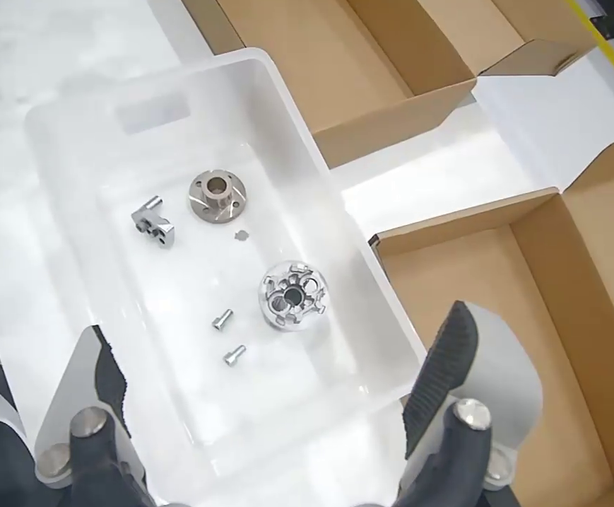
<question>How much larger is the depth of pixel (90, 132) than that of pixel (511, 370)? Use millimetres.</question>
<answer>Looks like 203 millimeters.</answer>
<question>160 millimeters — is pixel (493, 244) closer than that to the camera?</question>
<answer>No</answer>
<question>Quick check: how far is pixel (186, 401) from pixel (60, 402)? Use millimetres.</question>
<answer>Somewhere around 224 millimeters.</answer>
